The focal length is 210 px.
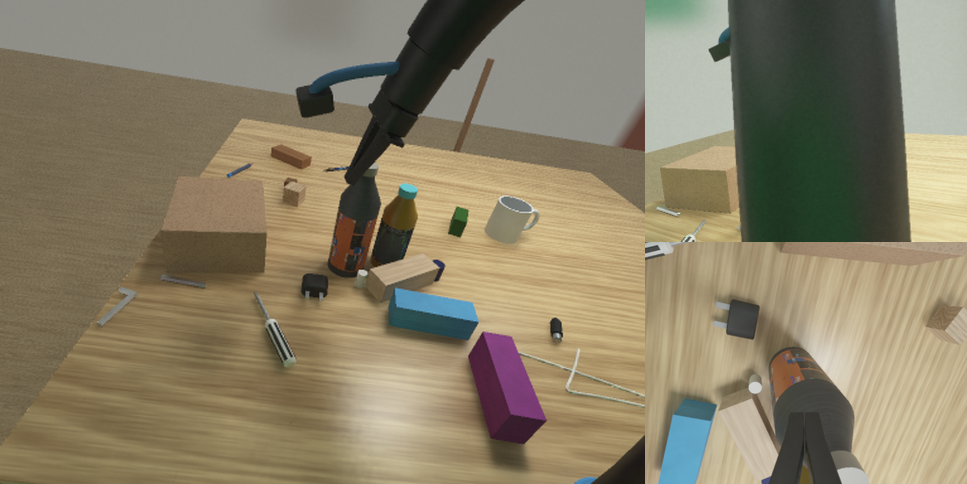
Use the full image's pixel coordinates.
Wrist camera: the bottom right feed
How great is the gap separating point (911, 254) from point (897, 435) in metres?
0.29

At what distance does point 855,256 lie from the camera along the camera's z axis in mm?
251

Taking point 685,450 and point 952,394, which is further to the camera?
point 952,394

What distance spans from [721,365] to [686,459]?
0.399 ft

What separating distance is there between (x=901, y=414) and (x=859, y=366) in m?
0.12

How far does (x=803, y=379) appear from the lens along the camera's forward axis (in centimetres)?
18.2

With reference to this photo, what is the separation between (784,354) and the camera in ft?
0.87

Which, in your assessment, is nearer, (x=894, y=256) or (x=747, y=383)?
(x=894, y=256)

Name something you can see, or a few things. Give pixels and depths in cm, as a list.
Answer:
- screwdriver [659,249]: 21.6 cm
- cap [755,384]: 26.8 cm
- bottle [814,395]: 15.7 cm
- plug [739,319]: 24.5 cm
- block [750,431]: 27.4 cm

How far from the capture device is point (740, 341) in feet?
0.90

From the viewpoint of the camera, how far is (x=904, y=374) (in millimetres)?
342

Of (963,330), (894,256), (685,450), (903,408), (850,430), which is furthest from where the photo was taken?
(903,408)

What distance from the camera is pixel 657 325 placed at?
25.1 centimetres

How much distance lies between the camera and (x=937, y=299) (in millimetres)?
314

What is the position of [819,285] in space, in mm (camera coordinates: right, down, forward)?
(18, -100, 274)

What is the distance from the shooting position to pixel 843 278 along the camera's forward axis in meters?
0.28

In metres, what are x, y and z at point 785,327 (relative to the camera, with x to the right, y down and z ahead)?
(-0.026, -0.047, 0.282)

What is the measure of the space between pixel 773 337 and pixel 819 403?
154 millimetres
